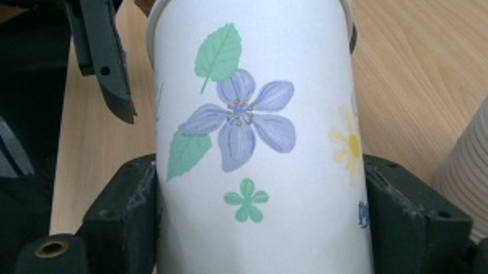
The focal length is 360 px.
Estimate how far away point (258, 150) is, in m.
0.07
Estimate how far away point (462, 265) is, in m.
0.07
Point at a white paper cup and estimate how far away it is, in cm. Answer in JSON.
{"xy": [263, 245], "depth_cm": 7.0}
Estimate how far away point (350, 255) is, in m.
0.07
